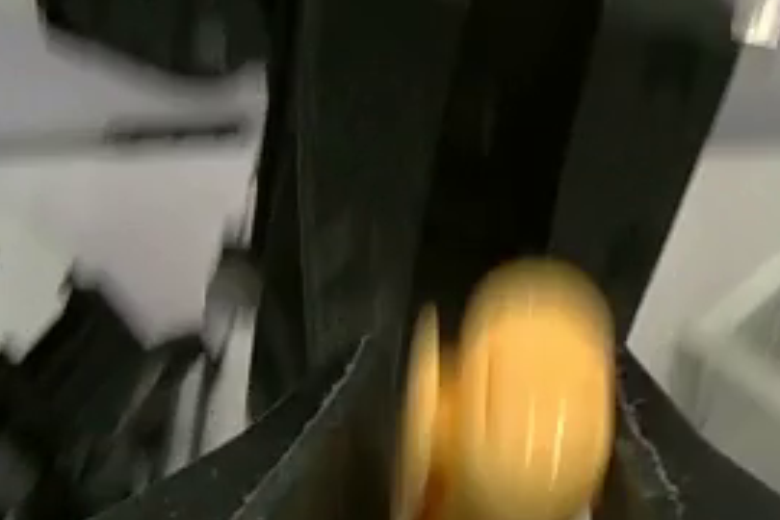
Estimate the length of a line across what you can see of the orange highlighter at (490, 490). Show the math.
True size ≈ 1.7 cm
Opposite edges: (397, 480), (589, 502)
Size in the image = √((589 - 397)² + (502 - 480)²) = 193 px
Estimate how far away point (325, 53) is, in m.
0.151
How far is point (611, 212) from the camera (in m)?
0.163
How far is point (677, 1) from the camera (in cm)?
15.4
